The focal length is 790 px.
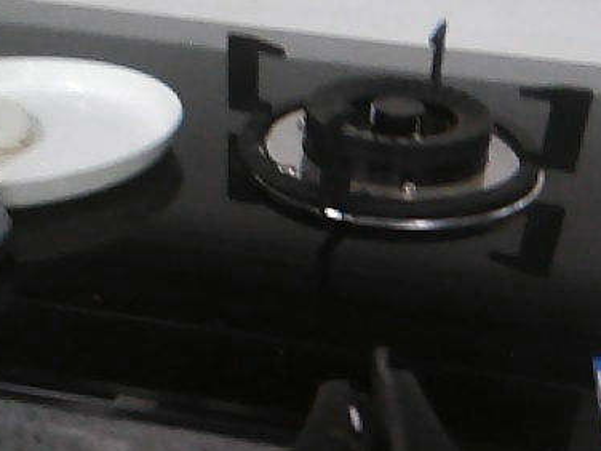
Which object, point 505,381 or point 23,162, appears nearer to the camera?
point 505,381

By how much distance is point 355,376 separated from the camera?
29.5 centimetres

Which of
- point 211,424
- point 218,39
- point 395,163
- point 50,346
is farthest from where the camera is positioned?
point 218,39

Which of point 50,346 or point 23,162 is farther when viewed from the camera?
point 23,162

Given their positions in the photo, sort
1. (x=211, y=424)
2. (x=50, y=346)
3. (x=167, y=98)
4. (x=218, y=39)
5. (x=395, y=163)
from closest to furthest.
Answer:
(x=211, y=424), (x=50, y=346), (x=395, y=163), (x=167, y=98), (x=218, y=39)

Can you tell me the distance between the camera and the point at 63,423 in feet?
0.913

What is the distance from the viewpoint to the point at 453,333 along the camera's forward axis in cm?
32.0

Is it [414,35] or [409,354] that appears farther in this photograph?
[414,35]

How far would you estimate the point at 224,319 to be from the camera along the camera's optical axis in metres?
0.325

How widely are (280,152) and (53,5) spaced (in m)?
0.411

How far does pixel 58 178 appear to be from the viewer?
0.382 metres

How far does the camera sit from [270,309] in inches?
13.03

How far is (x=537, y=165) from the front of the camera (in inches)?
17.26

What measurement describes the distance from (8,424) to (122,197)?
0.158 m

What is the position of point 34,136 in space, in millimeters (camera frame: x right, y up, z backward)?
(-150, 50, -458)

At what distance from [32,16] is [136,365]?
1.695 ft

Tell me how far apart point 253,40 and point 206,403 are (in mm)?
254

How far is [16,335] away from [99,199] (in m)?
0.113

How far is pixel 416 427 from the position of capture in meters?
0.088

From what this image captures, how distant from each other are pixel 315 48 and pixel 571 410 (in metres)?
0.468

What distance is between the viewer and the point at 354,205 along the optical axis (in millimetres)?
394

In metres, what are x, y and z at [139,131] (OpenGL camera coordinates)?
(-0.093, 0.054, -0.465)

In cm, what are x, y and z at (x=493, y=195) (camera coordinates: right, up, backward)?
(10.1, 1.5, -40.6)
